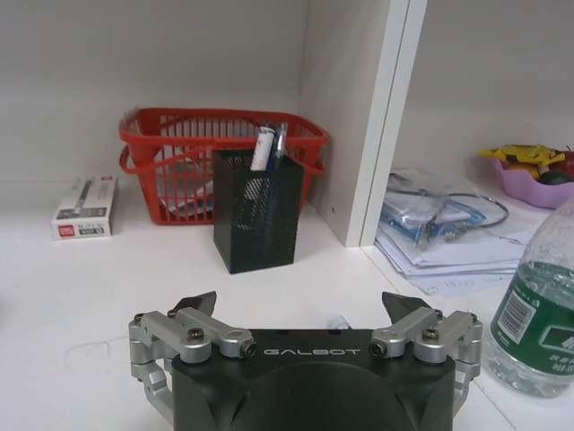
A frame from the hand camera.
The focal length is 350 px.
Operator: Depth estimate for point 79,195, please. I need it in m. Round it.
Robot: I'd say 0.44 m.
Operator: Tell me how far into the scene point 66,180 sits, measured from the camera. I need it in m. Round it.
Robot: Depth: 0.54 m.
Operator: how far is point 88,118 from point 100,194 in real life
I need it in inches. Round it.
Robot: Best guess: 5 in.
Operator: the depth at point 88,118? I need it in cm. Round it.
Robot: It's about 51 cm away.
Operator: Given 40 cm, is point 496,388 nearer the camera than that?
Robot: Yes.
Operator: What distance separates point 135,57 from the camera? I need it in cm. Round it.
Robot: Roughly 49 cm from the viewpoint.
